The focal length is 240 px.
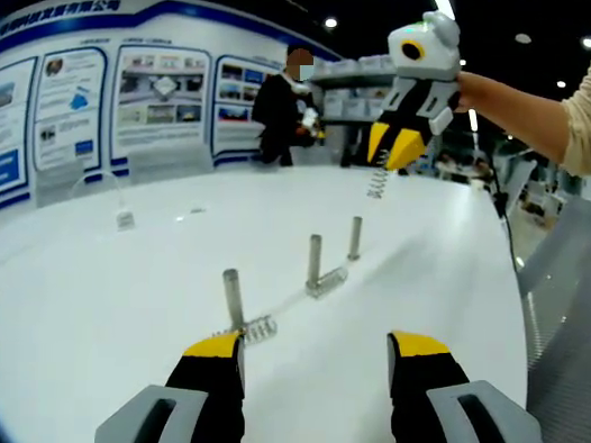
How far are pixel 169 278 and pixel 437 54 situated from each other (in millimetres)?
387

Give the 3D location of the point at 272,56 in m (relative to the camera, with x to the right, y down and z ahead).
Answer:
(-0.301, -1.916, 2.292)

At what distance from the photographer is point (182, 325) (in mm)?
181

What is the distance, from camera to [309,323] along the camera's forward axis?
0.20 metres

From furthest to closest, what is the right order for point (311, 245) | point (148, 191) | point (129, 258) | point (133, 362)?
point (148, 191), point (129, 258), point (311, 245), point (133, 362)

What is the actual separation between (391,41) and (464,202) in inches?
31.04

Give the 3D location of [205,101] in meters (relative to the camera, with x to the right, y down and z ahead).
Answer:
(-0.879, -1.137, 1.956)

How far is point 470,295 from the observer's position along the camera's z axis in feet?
0.73

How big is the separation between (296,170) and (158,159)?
0.71 meters

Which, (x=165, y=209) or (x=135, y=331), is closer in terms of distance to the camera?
(x=135, y=331)

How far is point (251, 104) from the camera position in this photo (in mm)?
2317

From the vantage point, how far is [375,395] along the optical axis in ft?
0.40

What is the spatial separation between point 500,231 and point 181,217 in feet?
2.53

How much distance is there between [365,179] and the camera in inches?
41.42

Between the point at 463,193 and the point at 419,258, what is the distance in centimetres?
89.5

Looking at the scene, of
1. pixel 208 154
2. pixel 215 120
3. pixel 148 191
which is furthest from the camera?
pixel 215 120

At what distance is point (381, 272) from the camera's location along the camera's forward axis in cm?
28.2

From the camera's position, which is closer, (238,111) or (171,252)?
(171,252)

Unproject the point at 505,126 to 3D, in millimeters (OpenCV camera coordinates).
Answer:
(293, -138, 218)

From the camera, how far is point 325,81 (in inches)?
107.04

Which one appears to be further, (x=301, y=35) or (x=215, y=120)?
(x=301, y=35)

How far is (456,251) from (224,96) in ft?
7.84

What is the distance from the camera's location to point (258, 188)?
29.86 inches
